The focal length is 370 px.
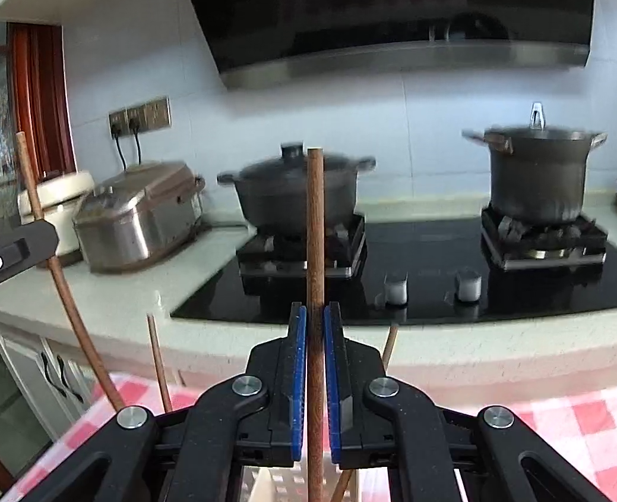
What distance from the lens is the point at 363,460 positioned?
67mm

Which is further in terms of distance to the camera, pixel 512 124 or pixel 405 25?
pixel 512 124

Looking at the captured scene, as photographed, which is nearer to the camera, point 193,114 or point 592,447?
point 592,447

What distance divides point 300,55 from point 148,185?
45.0cm

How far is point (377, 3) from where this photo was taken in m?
0.620

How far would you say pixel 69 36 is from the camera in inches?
38.56

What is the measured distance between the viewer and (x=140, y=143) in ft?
3.473

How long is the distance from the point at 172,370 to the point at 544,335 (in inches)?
21.01

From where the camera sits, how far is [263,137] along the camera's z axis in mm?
961

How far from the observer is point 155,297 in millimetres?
640

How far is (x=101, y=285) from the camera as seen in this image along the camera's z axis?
723mm

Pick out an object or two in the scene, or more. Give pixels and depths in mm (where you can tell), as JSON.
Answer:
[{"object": "taller grey stockpot", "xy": [538, 173], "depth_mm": 499}, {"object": "dark lidded pot", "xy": [297, 188], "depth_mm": 592}, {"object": "black glass hob", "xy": [430, 272]}, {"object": "red-and-white checked cloth", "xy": [578, 433], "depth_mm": 314}, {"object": "thin stick", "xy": [157, 360]}]

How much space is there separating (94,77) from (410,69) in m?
1.039

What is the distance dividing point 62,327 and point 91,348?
505 mm

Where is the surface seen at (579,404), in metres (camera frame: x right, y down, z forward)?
(0.353, 0.211, 0.354)

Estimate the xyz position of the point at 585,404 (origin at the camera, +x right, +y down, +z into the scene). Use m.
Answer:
(0.361, 0.211, 0.350)

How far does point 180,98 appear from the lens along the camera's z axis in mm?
973

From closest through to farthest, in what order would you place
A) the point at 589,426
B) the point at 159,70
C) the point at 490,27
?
the point at 589,426, the point at 490,27, the point at 159,70
